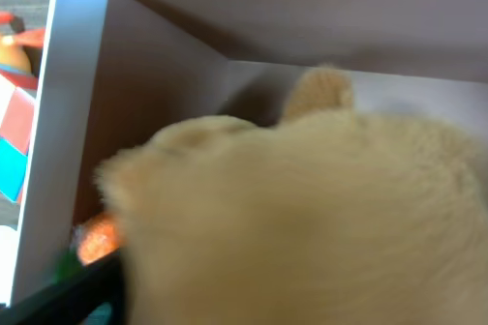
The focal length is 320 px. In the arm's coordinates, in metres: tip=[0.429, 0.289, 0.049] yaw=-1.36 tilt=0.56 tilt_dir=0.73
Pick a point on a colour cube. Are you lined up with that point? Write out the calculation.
Colour cube: pixel (9, 87)
Where the gripper would land: (285, 264)
Error right in the picture ≈ -0.141 m
Error up in the picture ≈ 0.066 m
Picture right, in the arm's axes = (cos(yaw), sin(yaw)) = (cos(-1.36), sin(-1.36)) = (0.209, -0.978)
Picture up, in the arm's axes = (-sin(yaw), cos(yaw)) = (0.978, 0.209)
Move = error right * picture right + error up * picture up = -0.141 * (0.209, -0.978) + 0.066 * (0.978, 0.209) = (0.035, 0.152) m
Target = tip + move = (0.429, 0.289) + (0.035, 0.152) = (0.464, 0.441) m
Distance to move = sqrt(0.035^2 + 0.152^2) = 0.156 m
Lined up (within 0.02 m)? 0.156 >= 0.02, so no
